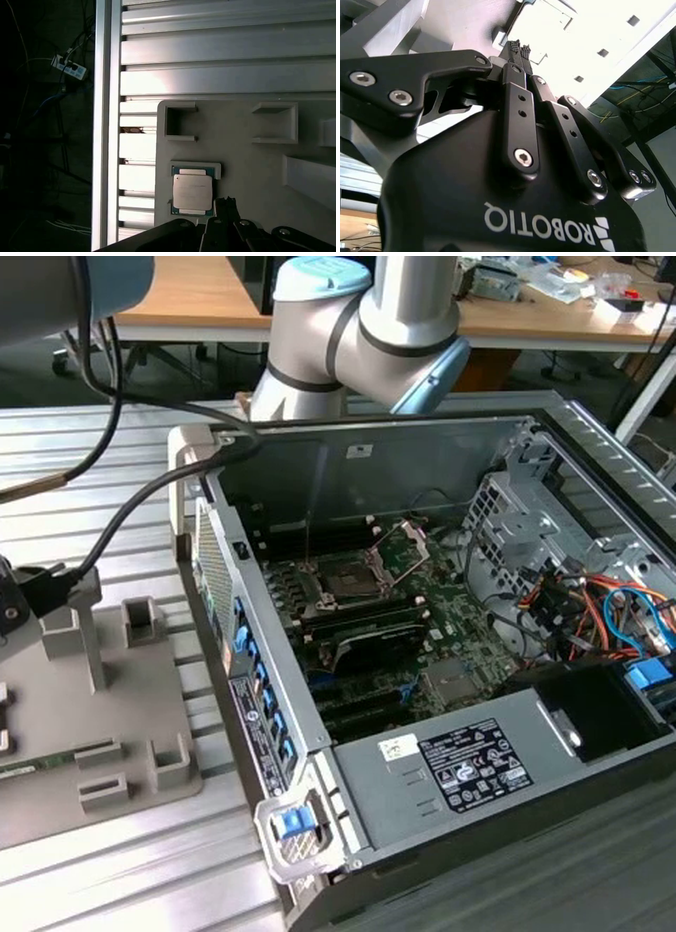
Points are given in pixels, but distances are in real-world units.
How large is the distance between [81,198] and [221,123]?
117.8 centimetres

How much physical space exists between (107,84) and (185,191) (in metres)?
0.167

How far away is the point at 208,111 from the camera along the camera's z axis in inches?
9.40

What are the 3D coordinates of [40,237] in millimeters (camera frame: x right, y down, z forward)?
(-764, 651, 1239)

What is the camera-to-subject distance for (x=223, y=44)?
0.792 feet

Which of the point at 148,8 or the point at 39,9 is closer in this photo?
the point at 148,8

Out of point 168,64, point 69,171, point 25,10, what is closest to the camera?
point 168,64

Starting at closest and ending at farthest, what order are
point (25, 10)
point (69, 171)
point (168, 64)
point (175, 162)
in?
point (175, 162) < point (168, 64) < point (69, 171) < point (25, 10)

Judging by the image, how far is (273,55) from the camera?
0.754 feet

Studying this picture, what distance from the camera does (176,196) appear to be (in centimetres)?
23.2

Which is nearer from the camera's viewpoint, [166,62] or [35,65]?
[166,62]

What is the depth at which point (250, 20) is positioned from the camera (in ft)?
0.773

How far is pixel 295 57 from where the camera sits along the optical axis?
22.5 centimetres

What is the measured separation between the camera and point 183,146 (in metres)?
0.244

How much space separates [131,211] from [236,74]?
8.26 inches

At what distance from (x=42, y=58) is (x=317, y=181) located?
1516 mm

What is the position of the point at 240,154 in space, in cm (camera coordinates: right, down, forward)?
(8.2, 2.7, 23.0)

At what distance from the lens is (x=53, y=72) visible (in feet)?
4.161

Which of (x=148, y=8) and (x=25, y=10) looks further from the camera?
(x=25, y=10)

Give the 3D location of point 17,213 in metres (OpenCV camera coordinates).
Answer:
(-0.928, 0.521, 1.277)

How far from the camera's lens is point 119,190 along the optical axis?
26.8 centimetres

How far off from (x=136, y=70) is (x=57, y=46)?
49.59 inches

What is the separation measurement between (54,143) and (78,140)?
0.160 meters
